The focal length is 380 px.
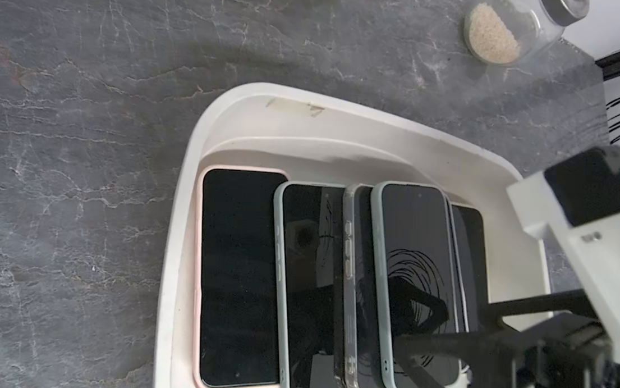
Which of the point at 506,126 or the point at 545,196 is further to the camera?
the point at 506,126

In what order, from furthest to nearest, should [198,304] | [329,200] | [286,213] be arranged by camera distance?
[329,200] > [286,213] > [198,304]

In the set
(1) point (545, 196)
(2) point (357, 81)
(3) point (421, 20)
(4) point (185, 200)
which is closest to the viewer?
(4) point (185, 200)

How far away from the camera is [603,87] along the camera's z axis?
741 mm

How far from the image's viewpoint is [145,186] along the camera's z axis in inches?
10.51

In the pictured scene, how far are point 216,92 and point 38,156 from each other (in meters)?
0.148

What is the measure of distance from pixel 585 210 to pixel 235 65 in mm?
259

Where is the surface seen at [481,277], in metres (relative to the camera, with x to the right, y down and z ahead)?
(0.162, 0.077, 0.409)

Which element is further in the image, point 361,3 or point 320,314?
point 361,3

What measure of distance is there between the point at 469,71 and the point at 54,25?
0.483 meters

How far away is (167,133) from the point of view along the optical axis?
0.283m

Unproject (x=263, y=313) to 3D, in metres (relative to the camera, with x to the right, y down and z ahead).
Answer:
(-0.035, 0.080, 0.269)

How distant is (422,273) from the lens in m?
0.341

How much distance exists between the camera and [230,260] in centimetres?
26.6

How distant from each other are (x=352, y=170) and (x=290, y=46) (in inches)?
5.05

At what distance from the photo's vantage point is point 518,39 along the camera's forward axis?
1.628 feet

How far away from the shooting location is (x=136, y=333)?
0.248 meters

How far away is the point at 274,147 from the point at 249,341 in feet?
0.487

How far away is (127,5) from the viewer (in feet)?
0.917

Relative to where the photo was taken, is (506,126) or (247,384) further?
(506,126)

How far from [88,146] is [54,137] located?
0.023 m

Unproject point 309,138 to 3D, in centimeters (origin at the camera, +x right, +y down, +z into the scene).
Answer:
(-0.3, -4.3, 31.9)

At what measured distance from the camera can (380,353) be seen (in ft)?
0.974
